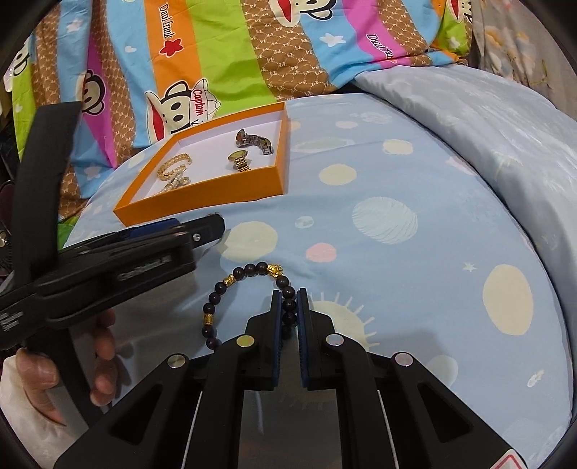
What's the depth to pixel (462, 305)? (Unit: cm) 10.1 cm.
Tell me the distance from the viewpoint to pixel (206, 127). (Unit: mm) 326 mm.
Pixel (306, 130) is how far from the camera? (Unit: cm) 27.7 cm.
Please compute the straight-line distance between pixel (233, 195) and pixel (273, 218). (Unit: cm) 4.6 cm.
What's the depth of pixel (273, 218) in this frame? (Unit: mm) 179 mm.
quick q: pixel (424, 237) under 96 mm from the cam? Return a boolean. False
